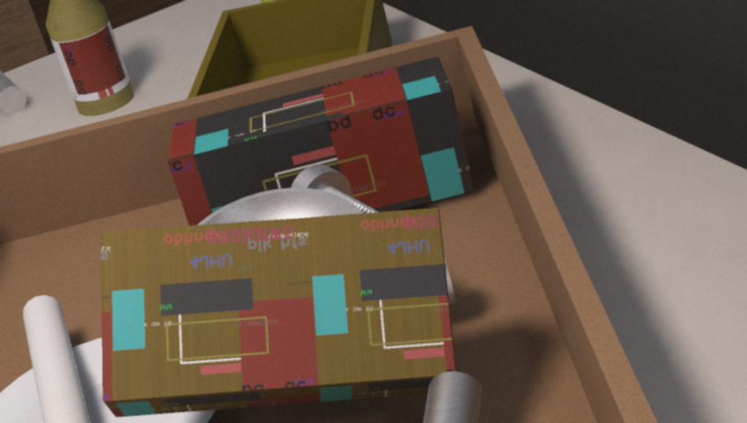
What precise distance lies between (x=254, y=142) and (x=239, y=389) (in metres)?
0.263

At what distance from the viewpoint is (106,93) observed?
1201 millimetres

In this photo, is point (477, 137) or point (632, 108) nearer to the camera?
point (477, 137)

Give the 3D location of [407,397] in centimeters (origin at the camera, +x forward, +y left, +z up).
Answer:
(74.8, -1.9, -10.4)

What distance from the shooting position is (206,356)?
2.205ft

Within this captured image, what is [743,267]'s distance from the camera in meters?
0.787

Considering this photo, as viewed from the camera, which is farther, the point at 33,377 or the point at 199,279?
the point at 33,377

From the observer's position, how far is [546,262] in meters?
0.746

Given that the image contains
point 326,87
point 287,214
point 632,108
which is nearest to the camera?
point 287,214

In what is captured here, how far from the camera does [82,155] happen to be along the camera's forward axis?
0.998 m

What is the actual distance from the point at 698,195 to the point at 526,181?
149 mm

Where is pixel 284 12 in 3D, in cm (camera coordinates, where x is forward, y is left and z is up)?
(118.7, 7.9, 17.5)

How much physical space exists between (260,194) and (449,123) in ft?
0.511

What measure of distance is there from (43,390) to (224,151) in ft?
0.683

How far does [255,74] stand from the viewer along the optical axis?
120.0cm

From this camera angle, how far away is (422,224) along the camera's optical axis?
0.699 m

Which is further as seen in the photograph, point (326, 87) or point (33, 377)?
point (326, 87)

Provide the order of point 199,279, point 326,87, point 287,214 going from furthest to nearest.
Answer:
point 326,87 > point 287,214 > point 199,279

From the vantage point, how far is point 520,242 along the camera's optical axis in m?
0.860

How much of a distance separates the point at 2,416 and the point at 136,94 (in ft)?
1.594

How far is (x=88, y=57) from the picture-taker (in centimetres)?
118.2

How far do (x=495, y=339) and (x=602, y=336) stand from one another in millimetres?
146

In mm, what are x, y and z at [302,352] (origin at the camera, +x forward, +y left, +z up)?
(674, 35, -70)
